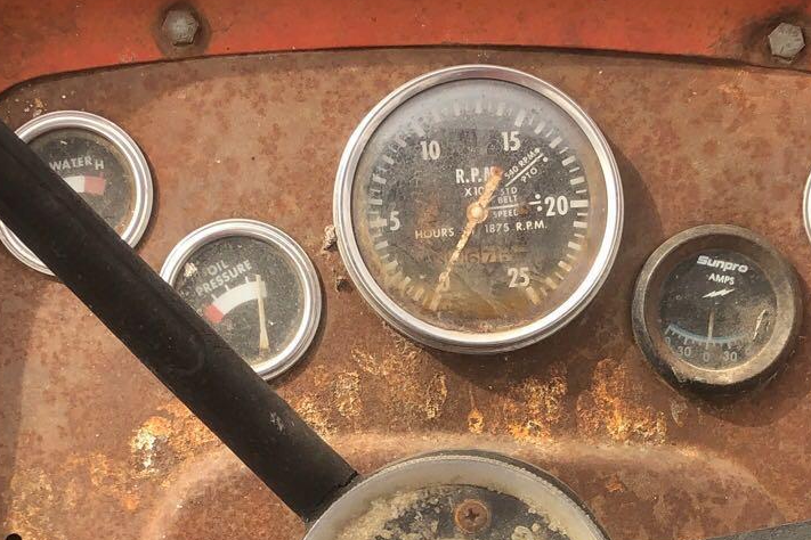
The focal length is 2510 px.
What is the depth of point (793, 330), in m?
0.814
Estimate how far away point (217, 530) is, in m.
0.799
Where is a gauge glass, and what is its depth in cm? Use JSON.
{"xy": [478, 209], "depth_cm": 81.1}
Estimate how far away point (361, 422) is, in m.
0.814
